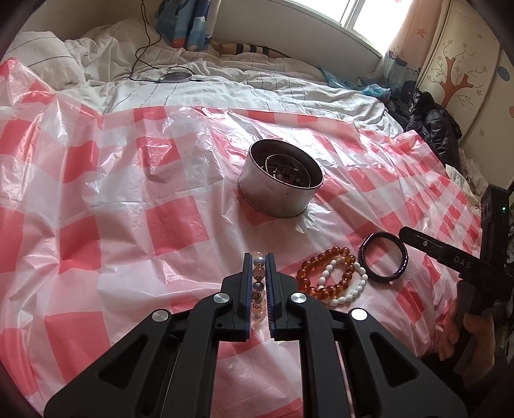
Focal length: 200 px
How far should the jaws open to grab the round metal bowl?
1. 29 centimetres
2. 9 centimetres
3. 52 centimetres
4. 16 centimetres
2
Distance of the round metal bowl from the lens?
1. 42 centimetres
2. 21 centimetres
2
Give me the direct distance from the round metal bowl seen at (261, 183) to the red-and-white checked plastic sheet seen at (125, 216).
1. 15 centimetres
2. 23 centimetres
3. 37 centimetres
1
